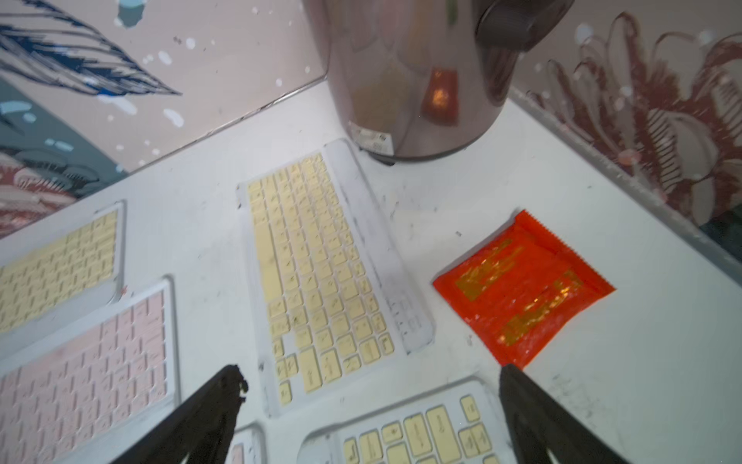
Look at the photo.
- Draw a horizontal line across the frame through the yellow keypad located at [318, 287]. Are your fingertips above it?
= no
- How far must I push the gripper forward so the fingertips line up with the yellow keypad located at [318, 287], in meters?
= 0.14
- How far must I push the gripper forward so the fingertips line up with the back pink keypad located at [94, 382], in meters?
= 0.10
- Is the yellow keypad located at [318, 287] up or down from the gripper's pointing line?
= down
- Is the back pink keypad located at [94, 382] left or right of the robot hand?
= left
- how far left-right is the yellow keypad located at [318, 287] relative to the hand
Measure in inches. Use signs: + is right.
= -2
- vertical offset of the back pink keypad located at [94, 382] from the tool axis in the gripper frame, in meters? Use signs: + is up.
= -0.15
